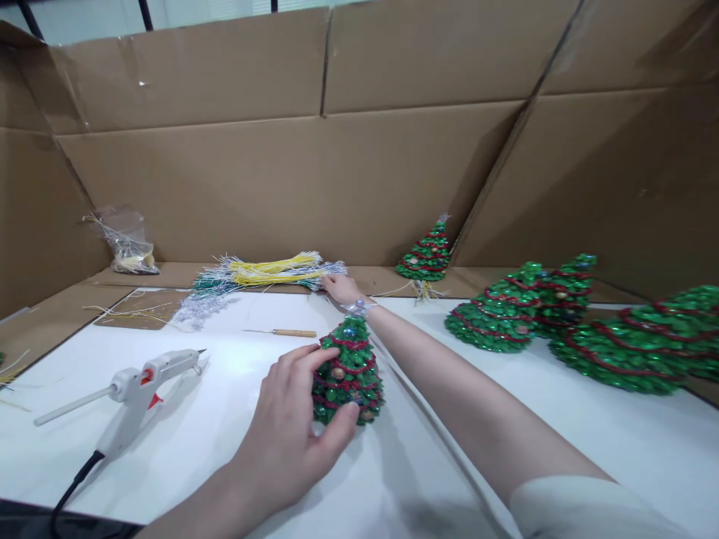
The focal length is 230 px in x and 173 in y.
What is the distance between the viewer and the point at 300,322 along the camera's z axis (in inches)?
16.76

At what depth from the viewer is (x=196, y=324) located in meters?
0.354

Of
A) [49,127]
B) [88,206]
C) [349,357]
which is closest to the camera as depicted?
[349,357]

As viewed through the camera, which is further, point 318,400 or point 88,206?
point 88,206

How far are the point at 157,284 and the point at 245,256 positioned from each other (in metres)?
0.248

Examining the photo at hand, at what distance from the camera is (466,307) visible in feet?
1.579

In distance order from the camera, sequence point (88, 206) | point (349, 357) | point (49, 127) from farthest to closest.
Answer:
point (88, 206)
point (49, 127)
point (349, 357)

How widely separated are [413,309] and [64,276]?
30.92 inches

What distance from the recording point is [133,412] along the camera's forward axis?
17.1cm

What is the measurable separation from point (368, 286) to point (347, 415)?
16.08 inches

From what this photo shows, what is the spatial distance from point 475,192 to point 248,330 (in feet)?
2.042

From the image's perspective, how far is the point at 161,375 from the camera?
196 millimetres

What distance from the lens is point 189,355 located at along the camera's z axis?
0.244 meters

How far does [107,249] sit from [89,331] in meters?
0.380

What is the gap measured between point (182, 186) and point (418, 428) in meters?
0.702

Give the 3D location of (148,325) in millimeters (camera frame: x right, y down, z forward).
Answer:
(-364, 138, 319)

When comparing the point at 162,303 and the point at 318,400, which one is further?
the point at 162,303

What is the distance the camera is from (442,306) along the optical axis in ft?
1.843

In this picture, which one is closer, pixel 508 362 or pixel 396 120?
pixel 508 362

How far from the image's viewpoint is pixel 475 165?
2.004 feet

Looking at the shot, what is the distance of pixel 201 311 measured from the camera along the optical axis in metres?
0.389

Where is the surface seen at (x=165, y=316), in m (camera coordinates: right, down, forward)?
(-0.353, 0.122, 0.350)

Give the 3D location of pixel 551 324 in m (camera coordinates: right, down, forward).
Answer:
(0.268, 0.111, 0.509)
